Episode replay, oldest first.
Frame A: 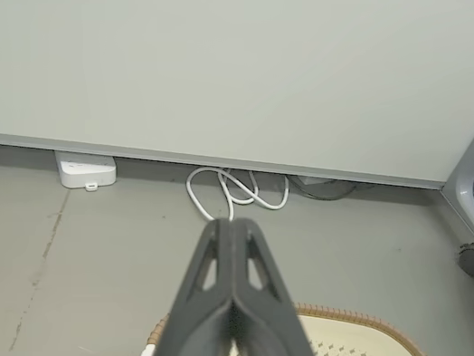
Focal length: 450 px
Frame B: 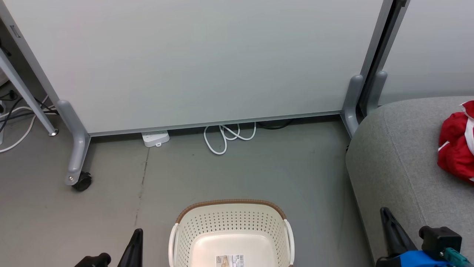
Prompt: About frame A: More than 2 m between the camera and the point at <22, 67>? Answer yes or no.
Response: no

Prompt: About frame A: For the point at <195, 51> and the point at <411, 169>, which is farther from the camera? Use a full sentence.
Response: In terms of distance to the camera, between the point at <195, 51> and the point at <411, 169> the larger belongs to the point at <411, 169>.

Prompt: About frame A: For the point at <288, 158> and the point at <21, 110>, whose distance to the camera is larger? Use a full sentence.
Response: As for the point at <288, 158> and the point at <21, 110>, the farther away is the point at <288, 158>.

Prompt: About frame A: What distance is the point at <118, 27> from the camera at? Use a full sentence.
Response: The camera is separated from the point at <118, 27> by 0.618 m.

